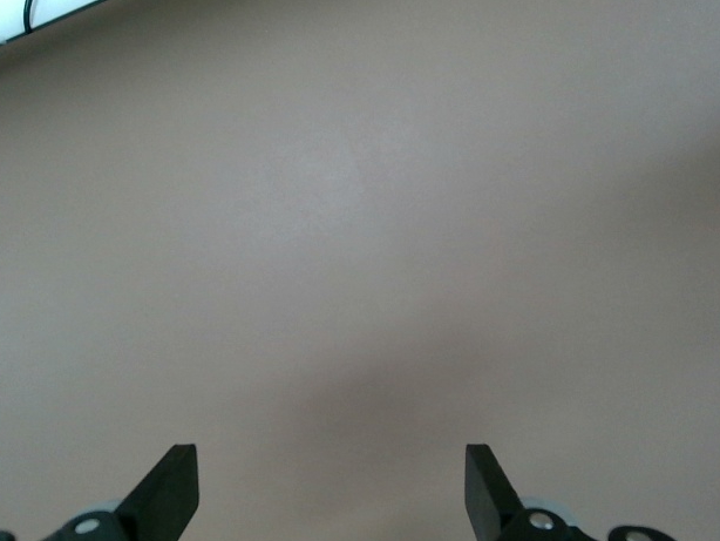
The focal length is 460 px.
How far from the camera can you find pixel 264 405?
0.465m

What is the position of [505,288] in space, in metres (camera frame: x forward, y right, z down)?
(0.458, 0.147, 0.018)

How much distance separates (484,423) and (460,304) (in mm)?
127

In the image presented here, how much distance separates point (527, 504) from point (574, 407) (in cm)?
10.8

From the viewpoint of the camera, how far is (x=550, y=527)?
99 millimetres

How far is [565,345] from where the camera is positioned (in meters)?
0.461

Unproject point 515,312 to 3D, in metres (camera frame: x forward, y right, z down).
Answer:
(0.460, 0.158, 0.043)

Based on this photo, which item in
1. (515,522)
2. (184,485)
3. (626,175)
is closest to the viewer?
(515,522)

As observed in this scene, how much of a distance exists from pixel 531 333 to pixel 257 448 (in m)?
0.307

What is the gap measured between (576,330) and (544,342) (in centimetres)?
3.4

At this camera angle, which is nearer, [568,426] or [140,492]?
[140,492]

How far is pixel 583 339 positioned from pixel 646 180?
6.72 inches

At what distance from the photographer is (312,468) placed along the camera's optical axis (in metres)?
0.470

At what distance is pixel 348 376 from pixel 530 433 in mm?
198

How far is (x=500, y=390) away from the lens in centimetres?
46.5

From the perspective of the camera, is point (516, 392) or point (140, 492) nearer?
point (140, 492)

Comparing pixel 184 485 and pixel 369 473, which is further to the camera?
pixel 369 473

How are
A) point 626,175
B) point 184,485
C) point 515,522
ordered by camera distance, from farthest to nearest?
1. point 626,175
2. point 184,485
3. point 515,522

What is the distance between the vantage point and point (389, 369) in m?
0.464

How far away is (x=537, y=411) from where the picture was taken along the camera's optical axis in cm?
46.5

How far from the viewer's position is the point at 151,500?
117mm

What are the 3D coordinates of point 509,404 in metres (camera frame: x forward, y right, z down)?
(0.465, 0.155, 0.138)

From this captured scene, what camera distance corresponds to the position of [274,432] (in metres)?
0.467
